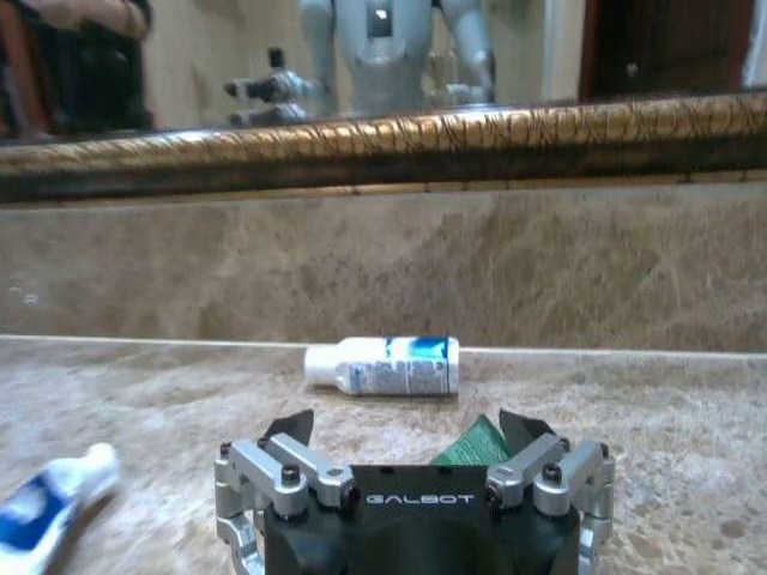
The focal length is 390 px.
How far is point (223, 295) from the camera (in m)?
0.440
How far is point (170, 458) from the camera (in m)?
0.310
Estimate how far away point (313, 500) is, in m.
0.126
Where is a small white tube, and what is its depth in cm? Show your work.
Location: (384, 364)
Opposite edges: (303, 366), (458, 366)
Apparent span = 458 - 303 = 155 px
Actual span ≈ 14.1 cm
Distance from the camera = focal length × actual span / apparent span = 390 × 14.1 / 155 = 35.5 cm
